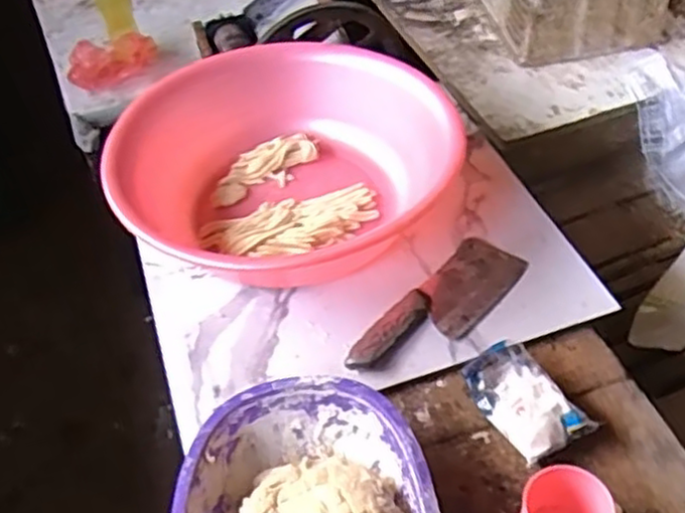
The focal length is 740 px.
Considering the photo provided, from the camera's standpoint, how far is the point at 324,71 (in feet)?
3.288

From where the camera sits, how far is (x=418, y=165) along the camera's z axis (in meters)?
1.002

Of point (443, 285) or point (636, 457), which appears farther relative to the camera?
point (443, 285)

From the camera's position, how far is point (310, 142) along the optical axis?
1021 millimetres

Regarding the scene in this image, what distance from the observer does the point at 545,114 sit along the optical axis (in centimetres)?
143.2

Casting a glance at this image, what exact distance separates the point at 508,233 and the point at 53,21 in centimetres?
140.3

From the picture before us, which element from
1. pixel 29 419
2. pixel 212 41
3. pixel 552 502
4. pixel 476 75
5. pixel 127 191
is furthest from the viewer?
pixel 29 419

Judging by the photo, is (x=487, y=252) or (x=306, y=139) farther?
(x=306, y=139)

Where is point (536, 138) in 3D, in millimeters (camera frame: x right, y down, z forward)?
(371, -226, 1401)

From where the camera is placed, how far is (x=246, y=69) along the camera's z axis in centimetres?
100.0

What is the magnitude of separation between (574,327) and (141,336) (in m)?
1.312

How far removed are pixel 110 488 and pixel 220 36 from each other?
100.6 centimetres

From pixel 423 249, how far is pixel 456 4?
3.394ft

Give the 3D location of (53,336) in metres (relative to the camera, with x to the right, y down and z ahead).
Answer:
(-0.698, 0.194, 1.824)

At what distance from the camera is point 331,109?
1009 mm

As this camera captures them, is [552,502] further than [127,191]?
No

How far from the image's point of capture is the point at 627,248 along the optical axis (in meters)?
1.430

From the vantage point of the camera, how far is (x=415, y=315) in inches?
31.97

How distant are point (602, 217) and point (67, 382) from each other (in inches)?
49.65

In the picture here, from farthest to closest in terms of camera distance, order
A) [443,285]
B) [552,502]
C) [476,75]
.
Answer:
[476,75]
[443,285]
[552,502]

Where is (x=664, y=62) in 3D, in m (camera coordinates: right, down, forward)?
(0.649, -0.391, 1.467)

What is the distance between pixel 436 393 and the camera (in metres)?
0.767

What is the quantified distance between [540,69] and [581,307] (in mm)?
856
